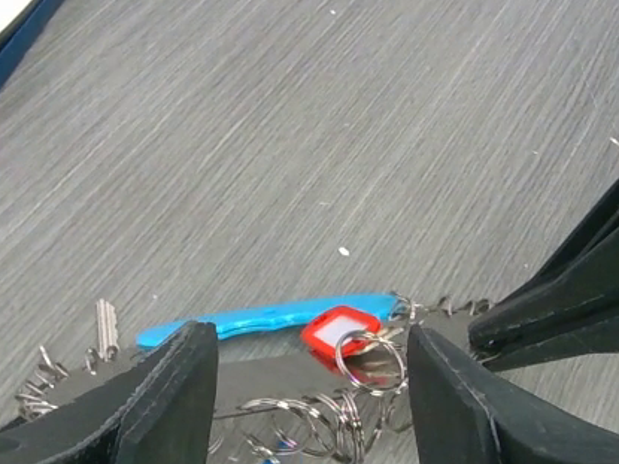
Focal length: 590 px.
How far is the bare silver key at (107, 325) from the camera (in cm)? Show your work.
Actual size ≈ 2.8 cm
Edge pixels: (106, 300), (109, 358)
Size in pixels = √((109 − 106)² + (358 − 300)²) = 58 px
Distance = focal length × actual size / size in pixels = 590 × 2.8 / 58 = 28.5 cm
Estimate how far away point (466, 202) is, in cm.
32.0
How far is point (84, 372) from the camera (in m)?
0.259
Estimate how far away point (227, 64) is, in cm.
34.6
